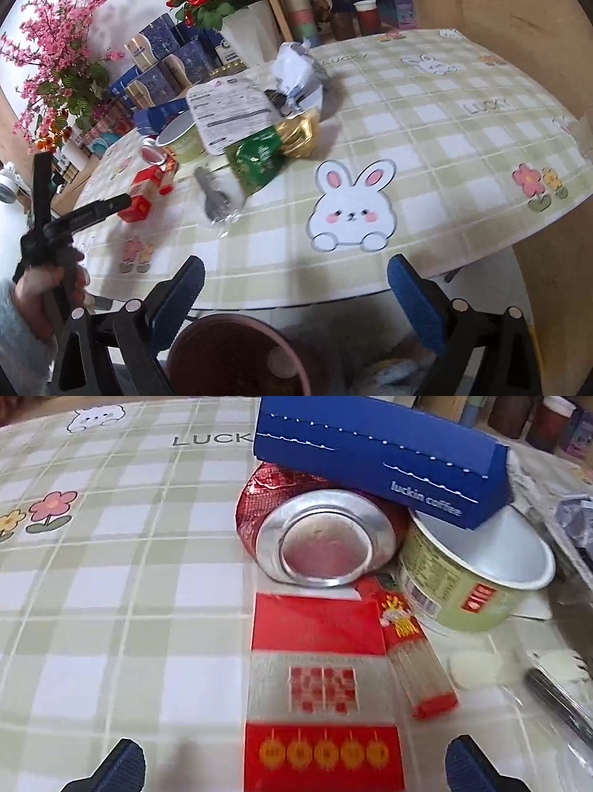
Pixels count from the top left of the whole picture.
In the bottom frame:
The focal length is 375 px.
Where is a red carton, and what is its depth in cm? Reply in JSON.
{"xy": [323, 697], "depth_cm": 13.8}
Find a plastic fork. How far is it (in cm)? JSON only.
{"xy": [578, 727], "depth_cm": 15.1}
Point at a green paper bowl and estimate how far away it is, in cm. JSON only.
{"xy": [475, 575], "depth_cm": 15.0}
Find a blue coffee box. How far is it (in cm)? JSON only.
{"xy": [380, 456], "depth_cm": 14.6}
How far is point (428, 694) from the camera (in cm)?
16.4
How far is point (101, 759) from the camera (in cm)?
13.6
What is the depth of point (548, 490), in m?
0.348
